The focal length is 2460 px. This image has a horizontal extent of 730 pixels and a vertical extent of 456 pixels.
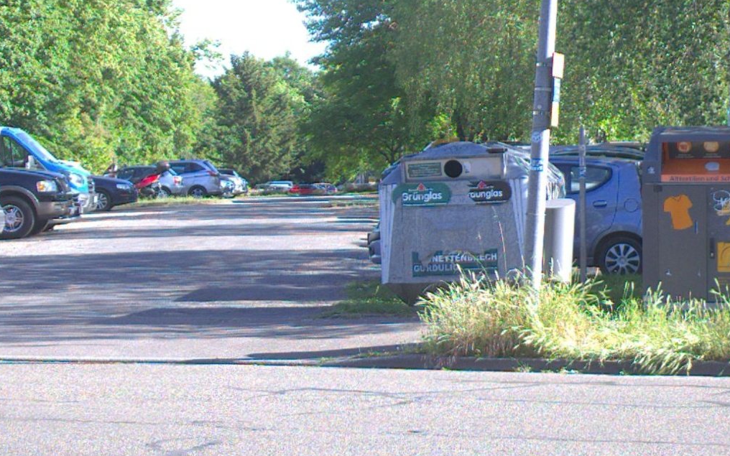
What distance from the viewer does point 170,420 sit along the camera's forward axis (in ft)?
49.2

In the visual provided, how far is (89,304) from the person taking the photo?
26094mm

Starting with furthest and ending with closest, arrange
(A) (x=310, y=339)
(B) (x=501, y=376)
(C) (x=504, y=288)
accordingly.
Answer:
(A) (x=310, y=339), (C) (x=504, y=288), (B) (x=501, y=376)

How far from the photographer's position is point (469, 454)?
12.9 metres

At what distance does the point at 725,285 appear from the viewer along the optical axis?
74.5 ft

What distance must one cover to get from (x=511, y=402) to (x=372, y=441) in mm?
3005

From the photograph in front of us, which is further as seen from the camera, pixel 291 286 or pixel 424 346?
pixel 291 286

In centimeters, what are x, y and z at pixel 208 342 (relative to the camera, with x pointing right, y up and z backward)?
(-142, -103, -2226)

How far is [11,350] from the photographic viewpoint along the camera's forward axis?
2230 centimetres

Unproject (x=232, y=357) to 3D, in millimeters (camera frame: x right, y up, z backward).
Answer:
(-1124, -1094, -20992)

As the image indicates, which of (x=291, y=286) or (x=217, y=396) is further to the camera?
(x=291, y=286)

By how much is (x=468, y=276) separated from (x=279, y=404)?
25.0ft

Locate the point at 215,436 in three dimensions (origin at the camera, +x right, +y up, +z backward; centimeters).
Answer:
(-85, -118, -1403)

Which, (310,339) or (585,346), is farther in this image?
(310,339)

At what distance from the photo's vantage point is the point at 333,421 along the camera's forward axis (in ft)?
48.8

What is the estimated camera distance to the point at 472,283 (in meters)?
20.5

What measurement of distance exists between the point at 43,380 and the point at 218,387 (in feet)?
4.90

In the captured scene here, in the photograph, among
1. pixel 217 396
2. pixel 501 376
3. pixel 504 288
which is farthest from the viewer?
pixel 504 288

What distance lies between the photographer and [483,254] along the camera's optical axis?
23.6m

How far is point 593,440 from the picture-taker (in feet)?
44.6

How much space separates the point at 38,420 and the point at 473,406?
287 cm

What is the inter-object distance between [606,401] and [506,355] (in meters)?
3.36

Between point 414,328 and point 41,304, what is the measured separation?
551 cm
